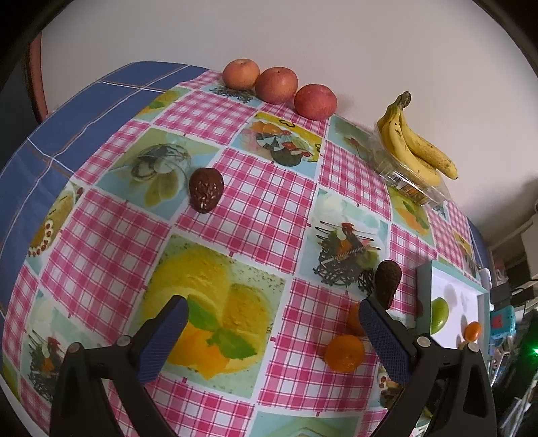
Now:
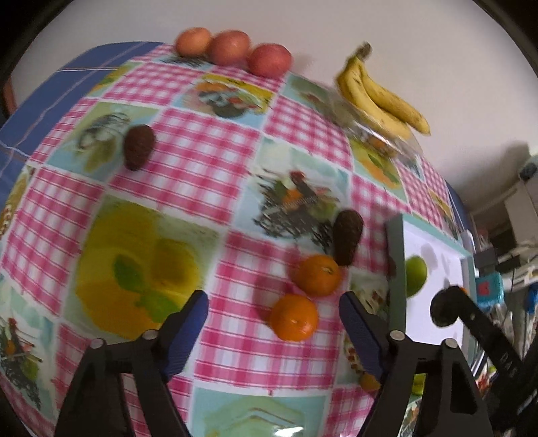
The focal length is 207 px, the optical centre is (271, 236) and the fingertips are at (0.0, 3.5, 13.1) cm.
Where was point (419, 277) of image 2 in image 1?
[442, 316]
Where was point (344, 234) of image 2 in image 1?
[386, 283]
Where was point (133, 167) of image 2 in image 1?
[201, 210]
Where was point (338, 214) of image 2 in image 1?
[379, 263]
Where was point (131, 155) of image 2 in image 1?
[201, 198]
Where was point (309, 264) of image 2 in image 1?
[357, 307]
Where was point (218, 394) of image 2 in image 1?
[275, 416]
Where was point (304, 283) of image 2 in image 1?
[352, 324]
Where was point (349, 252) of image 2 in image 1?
[389, 298]
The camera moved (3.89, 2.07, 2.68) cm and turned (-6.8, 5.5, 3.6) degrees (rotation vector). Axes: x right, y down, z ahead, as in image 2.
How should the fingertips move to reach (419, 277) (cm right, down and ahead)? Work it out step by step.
Match in image 1: (442, 316)
Lens distortion: too large to triangulate
Depth by eye ≈ 18.2 cm
Right of the camera ≈ 16.3 cm
Down from the camera ≈ 4.5 cm
From the fingertips = (right, down, depth) − fingertips = (16.3, 4.5, 18.2) − (0.0, 3.5, 13.1) = (16.3, 1.0, 5.1) cm
Would the fingertips close on that exact spot? no
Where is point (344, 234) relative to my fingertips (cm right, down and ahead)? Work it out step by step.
Match in image 1: (386, 283)
Lens distortion: too large to triangulate
Depth by eye ≈ 18.0 cm
Right of the camera ≈ 6.6 cm
Down from the camera ≈ -0.2 cm
From the fingertips = (right, down, depth) − fingertips = (6.6, -0.2, 18.0) − (0.0, 3.5, 13.1) = (6.6, -3.7, 4.9) cm
Would the fingertips close on that exact spot? no
